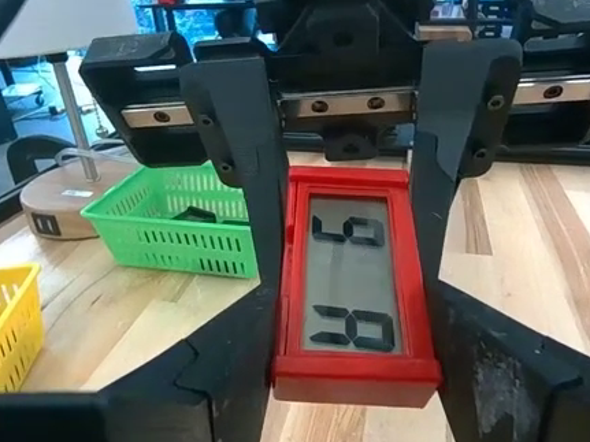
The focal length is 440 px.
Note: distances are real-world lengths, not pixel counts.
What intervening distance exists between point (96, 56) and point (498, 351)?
148 millimetres

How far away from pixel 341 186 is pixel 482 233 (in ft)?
1.06

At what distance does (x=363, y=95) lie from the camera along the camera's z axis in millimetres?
157

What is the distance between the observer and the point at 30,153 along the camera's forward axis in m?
0.58

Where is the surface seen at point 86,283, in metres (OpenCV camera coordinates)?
(-0.172, 0.052, 0.373)

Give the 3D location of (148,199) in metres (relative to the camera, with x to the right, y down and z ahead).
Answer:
(-0.143, -0.021, 0.440)

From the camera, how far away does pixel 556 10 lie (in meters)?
0.13

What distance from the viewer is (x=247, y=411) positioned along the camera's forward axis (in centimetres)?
7.6

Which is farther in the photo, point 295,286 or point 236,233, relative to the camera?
point 236,233

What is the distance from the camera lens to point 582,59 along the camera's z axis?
0.14 metres

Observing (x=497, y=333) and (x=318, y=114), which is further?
(x=318, y=114)

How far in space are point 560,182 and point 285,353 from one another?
1.632 feet

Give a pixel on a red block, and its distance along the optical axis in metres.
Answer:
[351, 286], 0.104 metres

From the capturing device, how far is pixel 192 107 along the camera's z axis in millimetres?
149

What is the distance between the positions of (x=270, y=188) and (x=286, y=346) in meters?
0.05

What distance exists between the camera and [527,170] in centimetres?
51.5

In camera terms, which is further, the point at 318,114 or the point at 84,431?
the point at 318,114

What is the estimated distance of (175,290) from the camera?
0.36m
